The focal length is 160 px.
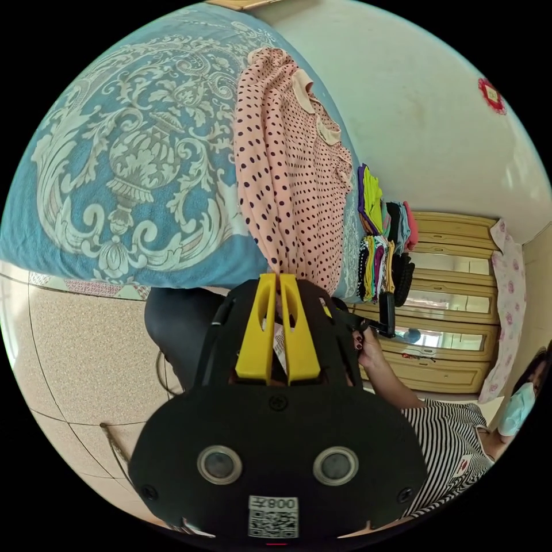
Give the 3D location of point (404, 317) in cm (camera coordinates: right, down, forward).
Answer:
(144.7, 41.6, 148.5)

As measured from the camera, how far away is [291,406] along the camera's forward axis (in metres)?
0.046

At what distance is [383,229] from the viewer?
1.194 m

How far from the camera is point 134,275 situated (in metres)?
0.123

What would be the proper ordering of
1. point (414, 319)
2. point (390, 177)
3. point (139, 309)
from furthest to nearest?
point (414, 319) > point (390, 177) > point (139, 309)

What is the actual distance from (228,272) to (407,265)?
1512 millimetres

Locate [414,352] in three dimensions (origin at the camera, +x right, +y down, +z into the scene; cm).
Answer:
(155.1, 80.6, 133.5)

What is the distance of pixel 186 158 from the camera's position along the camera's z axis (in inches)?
5.03

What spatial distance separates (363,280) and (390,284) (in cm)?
17.8

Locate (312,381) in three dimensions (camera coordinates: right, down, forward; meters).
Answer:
(0.015, 0.043, 0.061)

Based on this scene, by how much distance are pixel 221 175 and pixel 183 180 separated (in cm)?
5.3

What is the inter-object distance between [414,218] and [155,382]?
2.748m

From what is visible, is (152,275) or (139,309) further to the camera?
(139,309)

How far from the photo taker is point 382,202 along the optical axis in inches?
47.55

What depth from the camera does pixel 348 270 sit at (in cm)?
72.5

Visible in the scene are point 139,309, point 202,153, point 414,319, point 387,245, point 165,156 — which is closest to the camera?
point 165,156

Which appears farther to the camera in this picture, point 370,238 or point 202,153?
point 370,238

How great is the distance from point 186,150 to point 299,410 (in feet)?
0.759

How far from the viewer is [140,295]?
0.546m

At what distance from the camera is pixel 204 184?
152 mm

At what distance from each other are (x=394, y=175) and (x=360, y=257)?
0.984 metres

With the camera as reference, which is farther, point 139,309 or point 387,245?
point 387,245

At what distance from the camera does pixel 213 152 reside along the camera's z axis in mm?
153
